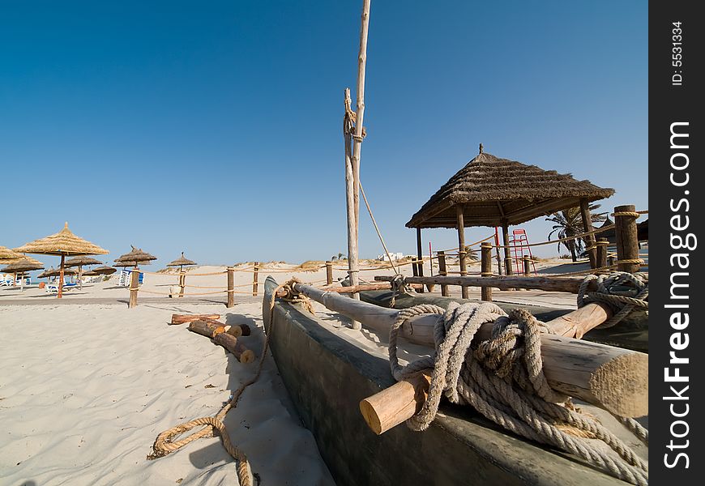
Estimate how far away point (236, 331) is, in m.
4.117
